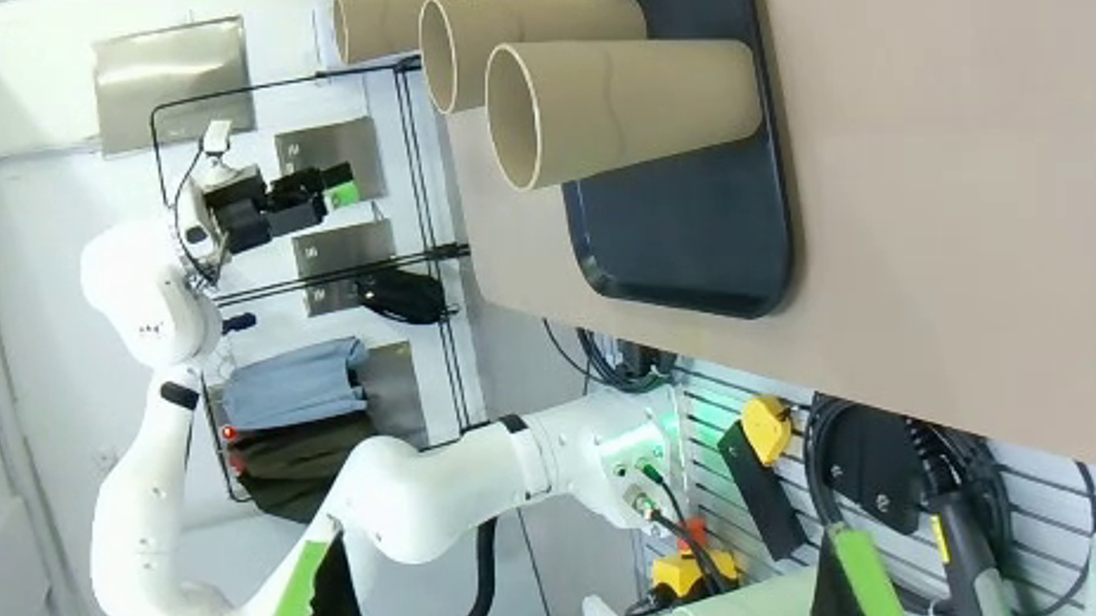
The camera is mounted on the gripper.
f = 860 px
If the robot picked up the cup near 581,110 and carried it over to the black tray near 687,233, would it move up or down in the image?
Down
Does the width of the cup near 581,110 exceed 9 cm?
No
